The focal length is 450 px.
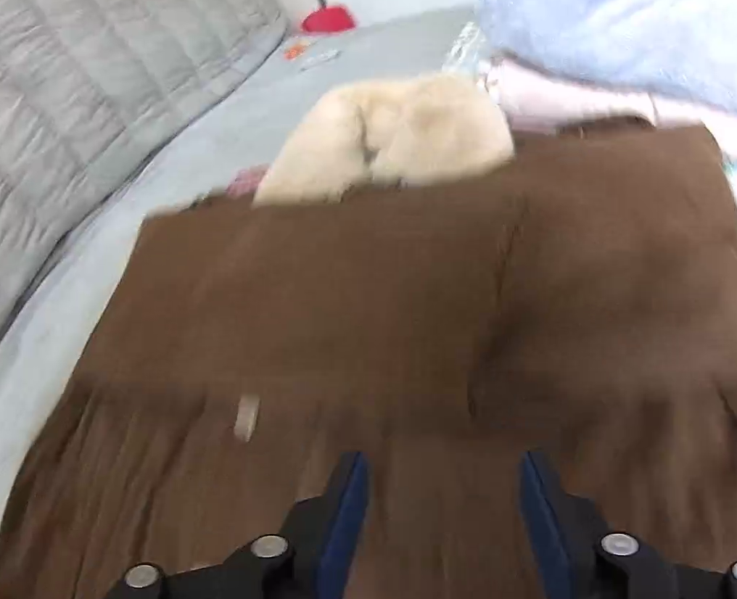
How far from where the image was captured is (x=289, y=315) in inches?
10.66

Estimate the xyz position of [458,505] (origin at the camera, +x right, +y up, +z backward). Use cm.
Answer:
(3.5, -8.5, -16.7)

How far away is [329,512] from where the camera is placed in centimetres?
8.4

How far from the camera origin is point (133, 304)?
1.174 ft

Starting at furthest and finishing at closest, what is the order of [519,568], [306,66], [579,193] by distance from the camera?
[306,66]
[579,193]
[519,568]

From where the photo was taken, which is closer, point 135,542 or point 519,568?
point 519,568

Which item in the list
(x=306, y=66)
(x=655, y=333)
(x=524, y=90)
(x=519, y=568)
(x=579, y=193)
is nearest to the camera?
(x=519, y=568)

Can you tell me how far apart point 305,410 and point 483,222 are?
0.148 meters

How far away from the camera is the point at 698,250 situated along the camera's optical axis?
192 millimetres

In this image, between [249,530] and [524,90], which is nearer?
[249,530]

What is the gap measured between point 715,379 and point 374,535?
6.63 inches

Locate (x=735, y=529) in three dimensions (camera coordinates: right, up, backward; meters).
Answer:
(0.134, -0.084, -0.107)

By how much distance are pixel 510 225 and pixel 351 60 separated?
63.1 cm

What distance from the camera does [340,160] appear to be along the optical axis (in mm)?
401

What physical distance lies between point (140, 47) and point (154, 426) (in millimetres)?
968

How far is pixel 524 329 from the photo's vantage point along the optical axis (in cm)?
20.8

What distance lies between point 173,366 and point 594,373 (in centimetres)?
25.7

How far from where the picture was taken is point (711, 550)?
0.107 m

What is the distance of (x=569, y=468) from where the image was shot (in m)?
0.158

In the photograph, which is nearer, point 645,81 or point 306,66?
point 645,81

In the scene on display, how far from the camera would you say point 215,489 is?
0.720 ft

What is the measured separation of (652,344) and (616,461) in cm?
6.1

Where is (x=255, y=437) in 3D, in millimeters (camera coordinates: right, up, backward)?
(-64, -74, -232)
